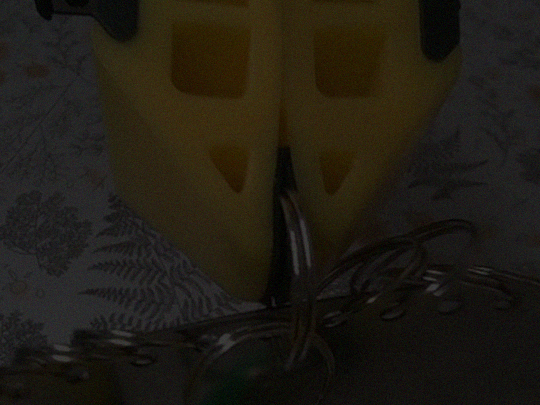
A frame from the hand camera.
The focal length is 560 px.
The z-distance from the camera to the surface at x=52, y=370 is 7.8 cm.
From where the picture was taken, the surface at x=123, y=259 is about 32.9 cm away.
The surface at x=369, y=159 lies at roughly 7.6 cm from the camera.
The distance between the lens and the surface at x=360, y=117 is 7.7 cm.
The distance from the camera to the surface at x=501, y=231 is 37.9 cm.
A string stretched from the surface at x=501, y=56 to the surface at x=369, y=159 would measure 53.8 cm.
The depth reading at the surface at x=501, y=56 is 55.2 cm.
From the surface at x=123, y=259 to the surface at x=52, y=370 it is 25.8 cm.
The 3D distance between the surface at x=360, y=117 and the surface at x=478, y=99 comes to 45.5 cm.
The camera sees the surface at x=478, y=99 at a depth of 49.2 cm.
